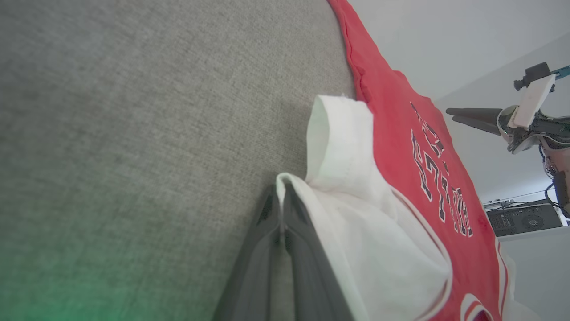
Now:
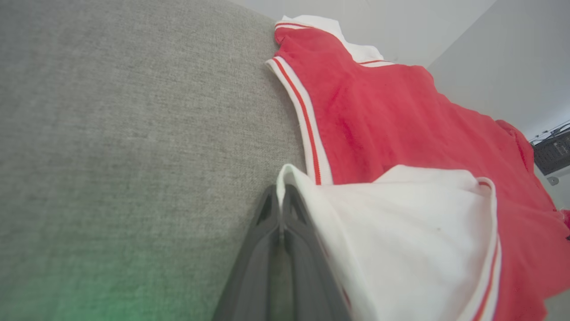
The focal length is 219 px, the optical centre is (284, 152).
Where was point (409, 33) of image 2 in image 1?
[423, 69]
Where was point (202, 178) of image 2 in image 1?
[303, 63]
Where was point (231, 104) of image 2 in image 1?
[319, 36]
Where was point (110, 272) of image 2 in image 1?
[258, 77]
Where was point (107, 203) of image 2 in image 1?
[257, 44]
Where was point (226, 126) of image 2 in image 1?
[316, 45]
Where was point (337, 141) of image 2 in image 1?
[375, 92]
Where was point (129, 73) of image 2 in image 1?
out of view
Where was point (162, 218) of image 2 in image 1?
[283, 69]
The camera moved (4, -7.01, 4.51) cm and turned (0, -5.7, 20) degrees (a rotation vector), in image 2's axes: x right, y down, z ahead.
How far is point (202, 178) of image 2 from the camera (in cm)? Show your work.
In image 1: (303, 63)
Lens distortion: small
Corrected for the turn = (303, 63) rotated by (0, 5.7, -20) degrees = (293, 58)
Shift in y = 58 - 178 = -120 px
Pixels from centre = 58 - 152 = -94 px
Depth = (focal length · move down - pixels from centre · move ahead) / shift = (219 · (-7.01) - (-94) · 4.51) / (-120) = (-1535.19 - (-423.94)) / (-120) = -1111.25 / (-120) = 9.3 cm
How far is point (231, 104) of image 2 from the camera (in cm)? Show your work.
In image 1: (319, 36)
Lens distortion: small
Corrected for the turn = (319, 36) rotated by (0, 5.7, -20) degrees = (299, 26)
Shift in y = 26 - 104 = -78 px
Pixels from centre = 26 - 152 = -126 px
Depth = (focal length · move down - pixels from centre · move ahead) / shift = (219 · (-7.01) - (-126) · 4.51) / (-78) = (-1535.19 - (-568.26)) / (-78) = -966.93 / (-78) = 12.4 cm
